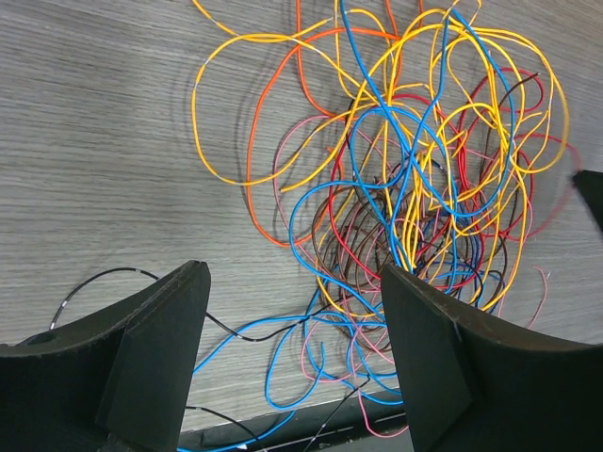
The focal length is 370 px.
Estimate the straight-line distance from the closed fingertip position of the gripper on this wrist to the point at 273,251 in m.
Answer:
0.083

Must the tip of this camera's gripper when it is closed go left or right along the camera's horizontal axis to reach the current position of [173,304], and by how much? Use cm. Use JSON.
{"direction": "left", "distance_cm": 3.4}

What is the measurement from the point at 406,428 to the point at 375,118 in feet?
0.880

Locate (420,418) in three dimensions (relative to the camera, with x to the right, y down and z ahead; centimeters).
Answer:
(3.3, 5.3, 10.2)

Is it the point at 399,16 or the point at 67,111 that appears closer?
the point at 67,111

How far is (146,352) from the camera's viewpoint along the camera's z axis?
0.089 m

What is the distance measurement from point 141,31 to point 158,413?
0.166 m

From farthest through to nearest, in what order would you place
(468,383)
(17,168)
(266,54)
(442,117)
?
(442,117), (266,54), (17,168), (468,383)

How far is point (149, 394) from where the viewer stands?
0.091 m

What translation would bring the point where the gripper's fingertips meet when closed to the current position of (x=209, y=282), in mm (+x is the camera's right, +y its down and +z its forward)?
(-35, 4, 2)

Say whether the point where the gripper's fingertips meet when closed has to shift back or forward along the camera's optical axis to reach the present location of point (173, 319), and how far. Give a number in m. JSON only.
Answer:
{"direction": "back", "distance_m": 0.042}

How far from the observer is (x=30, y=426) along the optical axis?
0.182 ft

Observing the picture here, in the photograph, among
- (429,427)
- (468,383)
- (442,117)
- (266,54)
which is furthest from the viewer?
(442,117)

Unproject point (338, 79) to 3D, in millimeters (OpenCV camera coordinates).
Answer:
(22, -90, 223)

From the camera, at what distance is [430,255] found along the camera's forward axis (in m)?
0.287

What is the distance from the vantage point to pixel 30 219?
0.171m

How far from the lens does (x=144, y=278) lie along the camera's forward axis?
0.200m

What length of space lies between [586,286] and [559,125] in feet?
0.670

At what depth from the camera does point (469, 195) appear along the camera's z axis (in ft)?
0.900

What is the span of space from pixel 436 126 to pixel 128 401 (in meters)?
0.253

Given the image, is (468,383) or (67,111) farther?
(67,111)

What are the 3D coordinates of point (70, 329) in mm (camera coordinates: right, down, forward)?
(-51, 22, 81)

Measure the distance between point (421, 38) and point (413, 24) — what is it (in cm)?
2.7

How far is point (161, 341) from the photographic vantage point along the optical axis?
0.323 ft

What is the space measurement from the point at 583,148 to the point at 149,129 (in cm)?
38.5

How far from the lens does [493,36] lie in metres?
0.269
